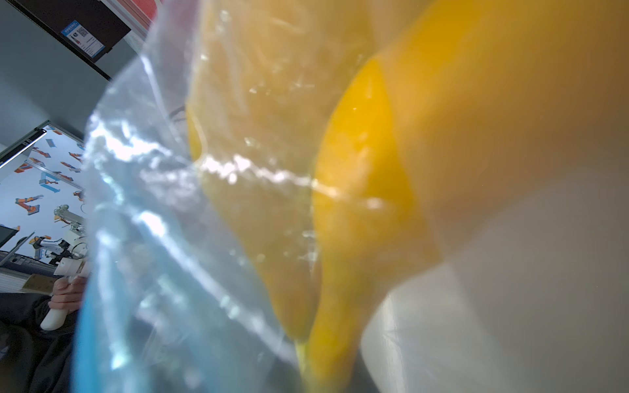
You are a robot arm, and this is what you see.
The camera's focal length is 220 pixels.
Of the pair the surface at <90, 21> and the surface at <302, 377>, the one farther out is the surface at <90, 21>.
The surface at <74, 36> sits 56cm from the camera.
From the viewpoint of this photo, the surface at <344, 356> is 7cm away.
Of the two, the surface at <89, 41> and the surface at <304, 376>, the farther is the surface at <89, 41>.
